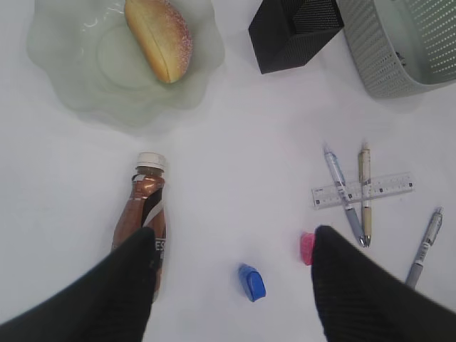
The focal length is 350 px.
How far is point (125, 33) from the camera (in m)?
0.462
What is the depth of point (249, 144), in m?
0.478
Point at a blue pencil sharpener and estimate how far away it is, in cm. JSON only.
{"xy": [251, 283], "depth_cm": 41.1}
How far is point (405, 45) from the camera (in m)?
0.563
